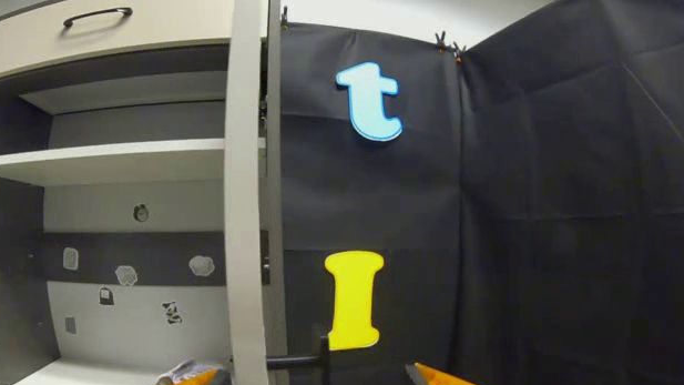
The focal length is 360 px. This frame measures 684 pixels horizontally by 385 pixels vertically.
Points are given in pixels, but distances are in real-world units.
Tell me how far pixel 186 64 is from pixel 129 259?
0.437 meters

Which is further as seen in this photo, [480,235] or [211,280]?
[480,235]

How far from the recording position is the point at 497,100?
1026mm

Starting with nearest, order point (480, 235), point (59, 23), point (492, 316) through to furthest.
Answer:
point (59, 23) < point (492, 316) < point (480, 235)

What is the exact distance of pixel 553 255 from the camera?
76.9 centimetres

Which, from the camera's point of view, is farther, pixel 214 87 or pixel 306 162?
pixel 306 162

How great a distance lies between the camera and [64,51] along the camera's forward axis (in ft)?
1.171

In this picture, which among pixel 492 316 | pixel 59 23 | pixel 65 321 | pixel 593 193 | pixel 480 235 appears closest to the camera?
pixel 59 23

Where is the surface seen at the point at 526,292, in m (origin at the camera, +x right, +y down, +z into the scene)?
(0.498, 0.291, 0.825)

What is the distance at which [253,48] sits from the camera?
0.530ft

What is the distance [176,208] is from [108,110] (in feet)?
0.989

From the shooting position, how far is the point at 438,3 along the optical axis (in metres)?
1.345

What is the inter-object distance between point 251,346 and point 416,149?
101.2 cm

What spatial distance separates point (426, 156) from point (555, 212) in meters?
0.451

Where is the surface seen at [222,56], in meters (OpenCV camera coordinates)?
(-0.172, -0.232, 0.469)

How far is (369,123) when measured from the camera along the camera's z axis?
1.033m

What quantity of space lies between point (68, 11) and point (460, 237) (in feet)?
3.888

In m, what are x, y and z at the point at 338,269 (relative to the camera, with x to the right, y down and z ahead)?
(-0.007, 0.237, 0.951)

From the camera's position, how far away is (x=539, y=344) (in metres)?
0.739

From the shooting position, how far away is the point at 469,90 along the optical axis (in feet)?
3.794

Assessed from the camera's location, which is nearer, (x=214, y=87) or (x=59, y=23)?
(x=59, y=23)

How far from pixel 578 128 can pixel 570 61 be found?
21.9cm

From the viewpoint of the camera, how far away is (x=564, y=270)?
728 mm
